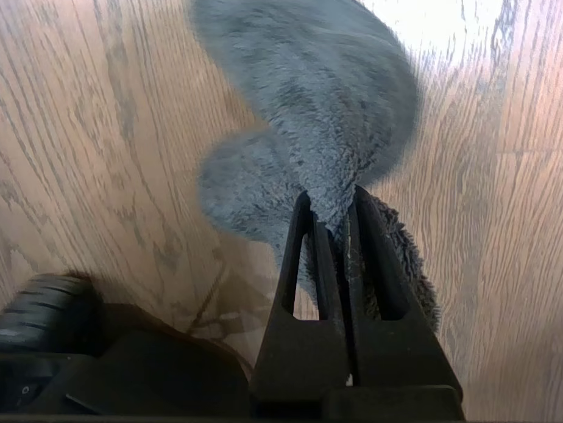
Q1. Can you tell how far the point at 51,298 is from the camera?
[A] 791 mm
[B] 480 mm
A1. [B]

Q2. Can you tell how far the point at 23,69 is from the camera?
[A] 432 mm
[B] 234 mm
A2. [A]

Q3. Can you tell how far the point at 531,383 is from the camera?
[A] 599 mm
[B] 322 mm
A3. [A]

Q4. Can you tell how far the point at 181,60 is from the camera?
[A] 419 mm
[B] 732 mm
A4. [A]

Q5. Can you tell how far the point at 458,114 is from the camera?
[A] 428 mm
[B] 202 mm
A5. [A]

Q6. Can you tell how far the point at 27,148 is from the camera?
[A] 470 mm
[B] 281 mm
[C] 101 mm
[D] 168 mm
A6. [A]

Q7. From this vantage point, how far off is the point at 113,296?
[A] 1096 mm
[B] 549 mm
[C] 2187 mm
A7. [B]

